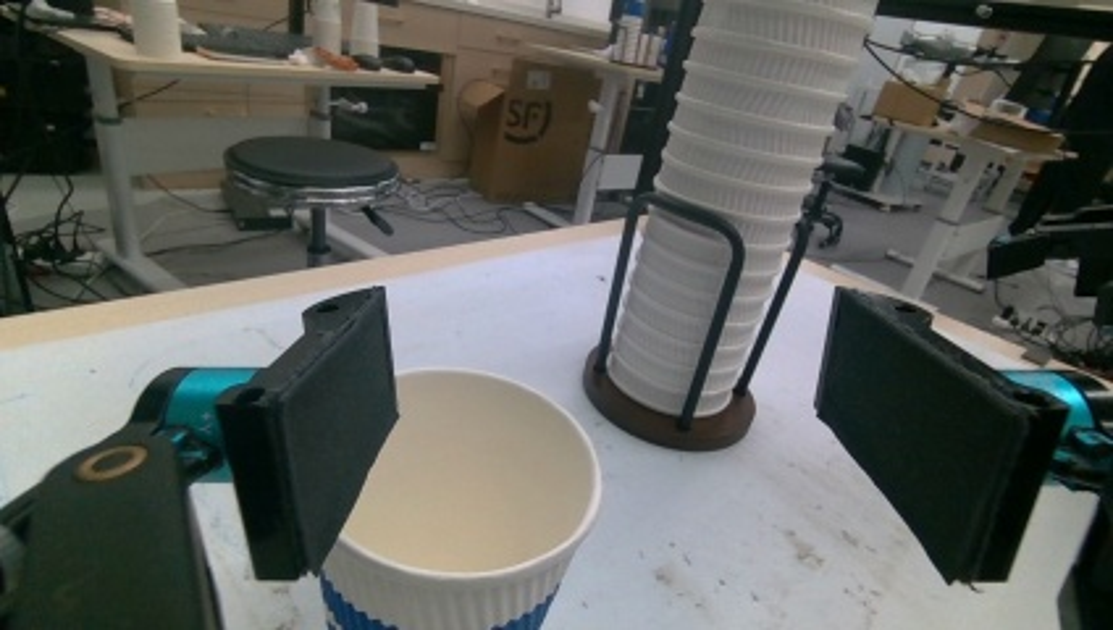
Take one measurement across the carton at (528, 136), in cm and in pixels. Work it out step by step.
Real size ≈ 62.9 cm
Opposite edges: (528, 61), (528, 200)
Size in the image = 200 − 61 = 139 px
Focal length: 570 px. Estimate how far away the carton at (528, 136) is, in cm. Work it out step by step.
Distance from the camera = focal length × real size / size in the image = 570 × 62.9 / 139 = 257.9 cm
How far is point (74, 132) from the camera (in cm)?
186.8
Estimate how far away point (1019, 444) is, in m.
0.061
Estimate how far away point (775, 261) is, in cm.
29.0
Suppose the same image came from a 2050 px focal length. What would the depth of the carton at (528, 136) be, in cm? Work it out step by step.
Distance from the camera = focal length × real size / size in the image = 2050 × 62.9 / 139 = 927.7 cm
